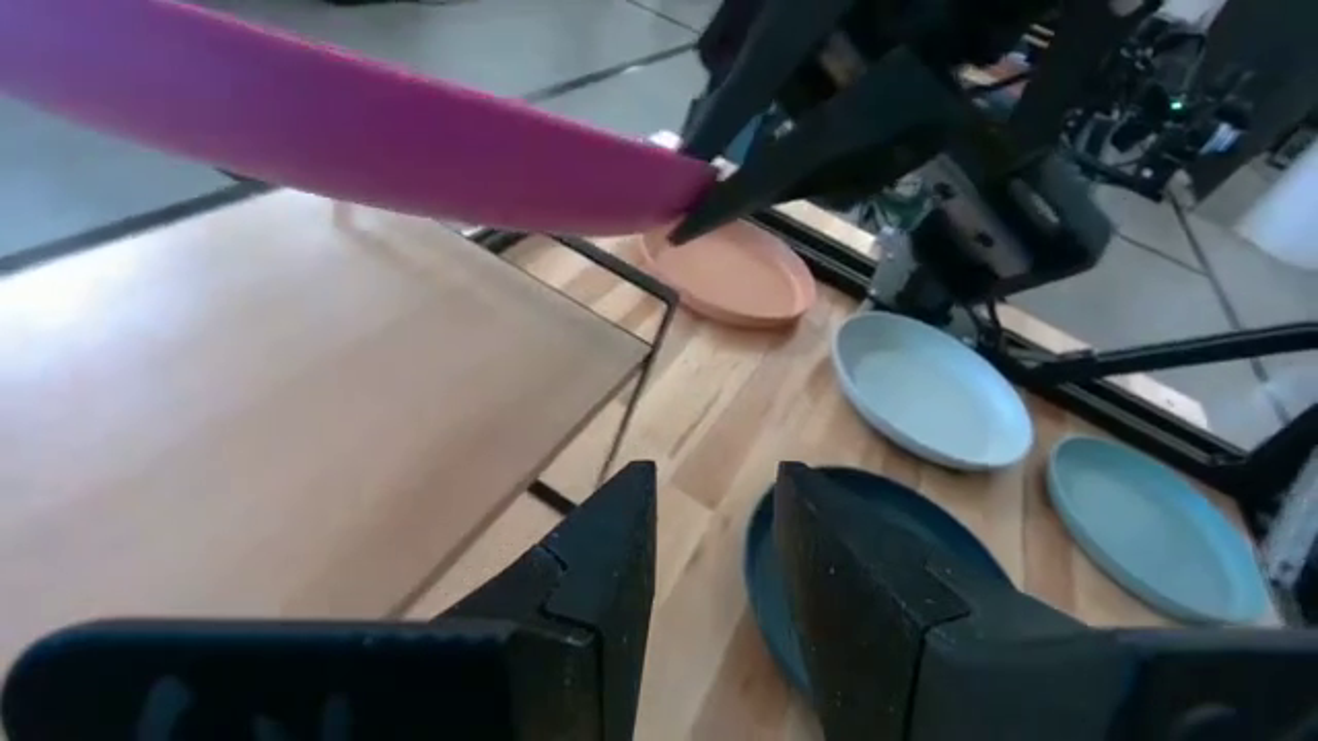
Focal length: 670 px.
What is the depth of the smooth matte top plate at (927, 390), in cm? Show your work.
Actual span ≈ 19.3 cm
Edge pixels: (836, 331), (1021, 455)
Span in the image = √((1021 - 836)² + (455 - 331)²) = 223 px
Depth = focal length × actual span / span in the image = 670 × 19.3 / 223 = 58.0 cm
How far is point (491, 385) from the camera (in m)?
0.273
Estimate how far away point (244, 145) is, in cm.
10.2
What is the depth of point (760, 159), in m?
0.174
